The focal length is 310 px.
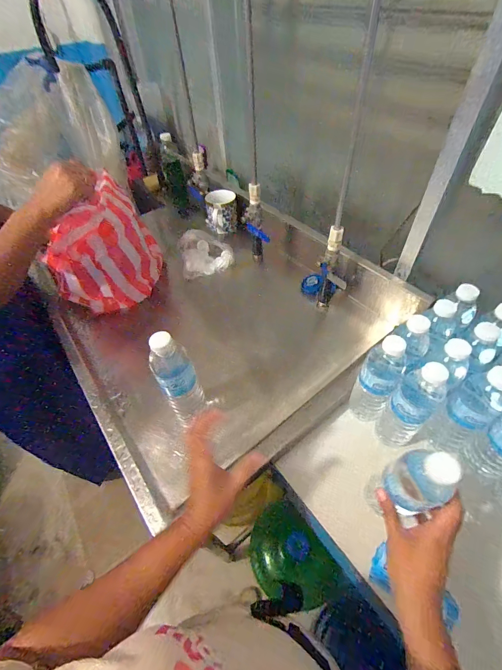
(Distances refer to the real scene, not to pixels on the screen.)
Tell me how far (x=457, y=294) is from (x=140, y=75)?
1494 mm

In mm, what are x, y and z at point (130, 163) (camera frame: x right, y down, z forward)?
(-451, -640, 1137)

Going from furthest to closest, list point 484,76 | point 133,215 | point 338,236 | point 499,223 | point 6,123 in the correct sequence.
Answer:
point 6,123
point 133,215
point 338,236
point 499,223
point 484,76

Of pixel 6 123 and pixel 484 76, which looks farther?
pixel 6 123

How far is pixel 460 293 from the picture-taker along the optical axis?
0.52 m

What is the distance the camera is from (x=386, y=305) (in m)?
0.67

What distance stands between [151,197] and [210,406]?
1028 millimetres

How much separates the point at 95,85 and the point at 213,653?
1.27 meters

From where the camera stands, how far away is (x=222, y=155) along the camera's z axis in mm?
998

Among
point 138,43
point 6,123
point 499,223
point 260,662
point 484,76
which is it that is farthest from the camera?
point 138,43

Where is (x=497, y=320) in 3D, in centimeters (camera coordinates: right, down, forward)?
(39.3, -2.3, 49.0)

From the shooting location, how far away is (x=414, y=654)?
0.31 m

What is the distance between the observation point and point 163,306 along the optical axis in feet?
2.65

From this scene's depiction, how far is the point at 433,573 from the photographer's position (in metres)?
0.34

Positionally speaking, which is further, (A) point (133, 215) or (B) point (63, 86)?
(B) point (63, 86)

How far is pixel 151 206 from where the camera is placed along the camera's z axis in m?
1.28

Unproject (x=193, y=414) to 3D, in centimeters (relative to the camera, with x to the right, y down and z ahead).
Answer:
(-10.6, 14.6, 56.8)

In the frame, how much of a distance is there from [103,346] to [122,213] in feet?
0.99

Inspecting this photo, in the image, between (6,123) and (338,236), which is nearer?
(338,236)

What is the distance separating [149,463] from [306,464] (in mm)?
269

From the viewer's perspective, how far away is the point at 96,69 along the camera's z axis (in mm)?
904

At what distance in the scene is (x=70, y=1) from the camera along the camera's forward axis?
1089mm

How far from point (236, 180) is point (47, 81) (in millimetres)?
589
